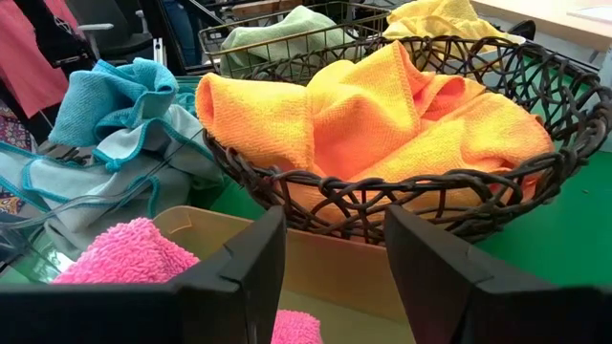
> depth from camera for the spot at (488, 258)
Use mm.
I'd say 66 millimeters.
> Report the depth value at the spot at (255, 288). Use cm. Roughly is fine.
That's 7 centimeters.
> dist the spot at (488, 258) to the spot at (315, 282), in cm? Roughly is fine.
Just about 18 centimeters.
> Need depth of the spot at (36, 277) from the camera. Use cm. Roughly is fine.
Its depth is about 29 centimeters.
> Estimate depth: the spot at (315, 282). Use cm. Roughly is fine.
Approximately 23 centimeters.
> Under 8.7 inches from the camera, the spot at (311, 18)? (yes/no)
no
